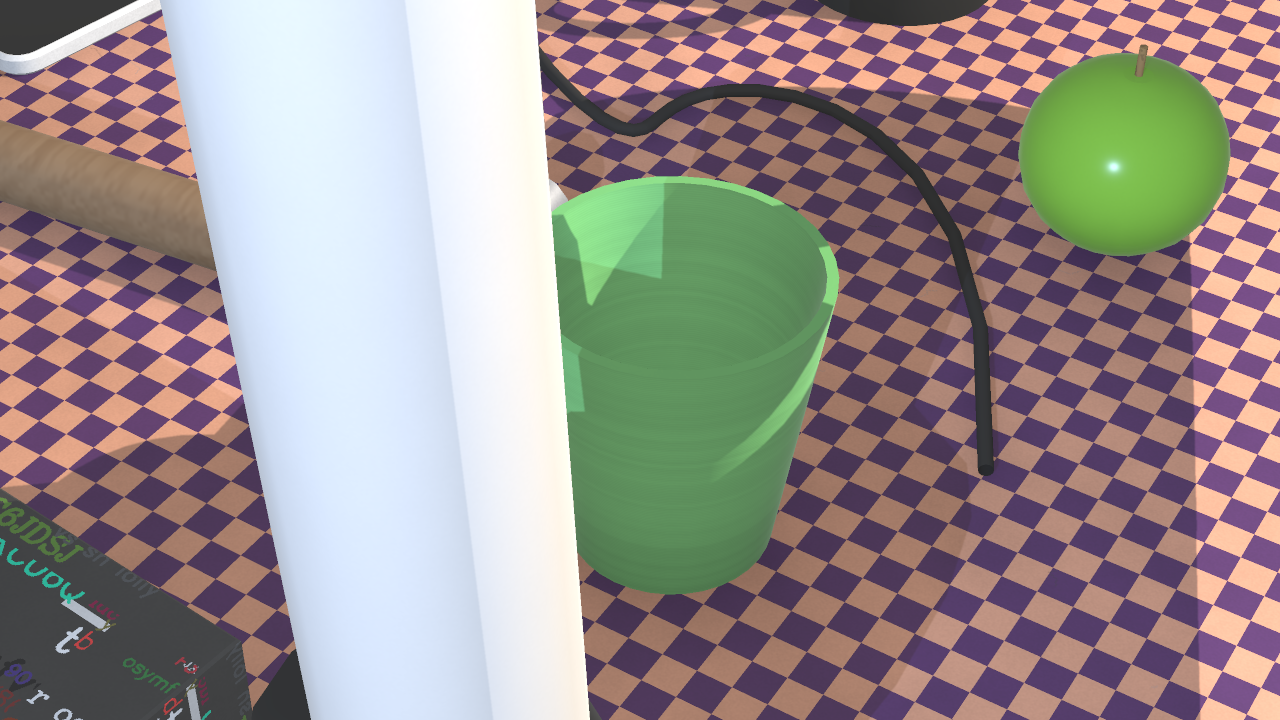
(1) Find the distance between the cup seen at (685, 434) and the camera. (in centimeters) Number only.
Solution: 54.2
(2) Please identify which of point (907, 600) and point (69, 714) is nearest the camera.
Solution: point (69, 714)
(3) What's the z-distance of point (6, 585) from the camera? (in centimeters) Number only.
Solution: 51.4
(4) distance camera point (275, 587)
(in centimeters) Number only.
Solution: 59.3
